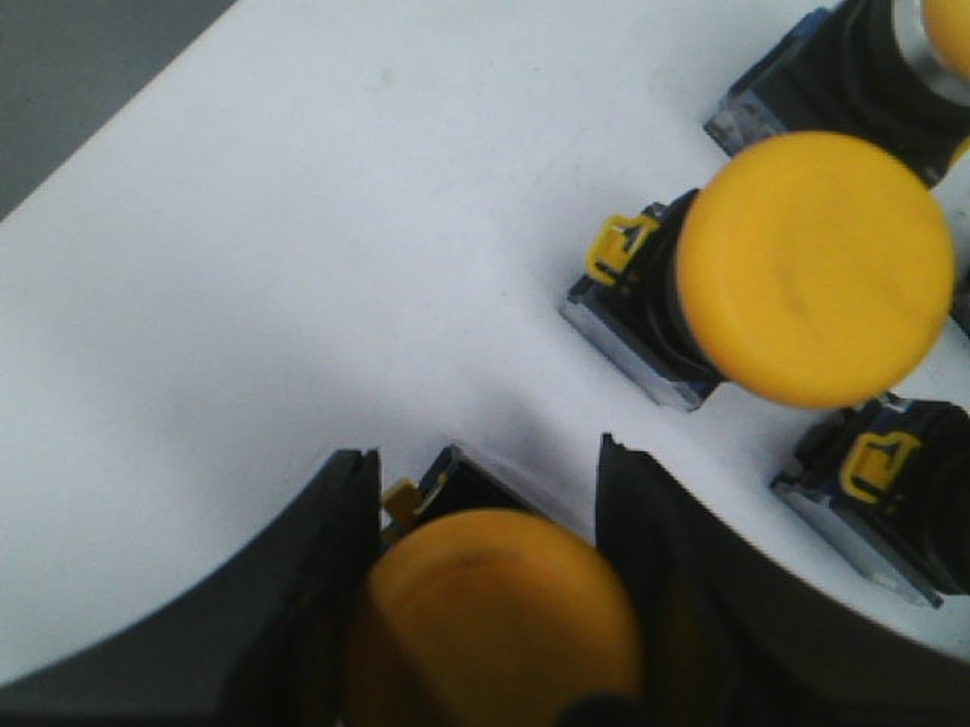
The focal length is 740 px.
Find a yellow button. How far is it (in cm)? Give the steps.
Location: (816, 250)
Opposite edges: (718, 174), (912, 368)
Size in the image = sqrt((912 - 718)^2 + (368 - 174)^2) = 274 px
Physical size ≈ 3.7 cm
Depth = focal length * physical size / size in the image = 740 * 3.7 / 274 = 10.0 cm
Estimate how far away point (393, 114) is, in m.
0.172
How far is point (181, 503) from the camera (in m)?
0.162
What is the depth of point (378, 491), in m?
0.126
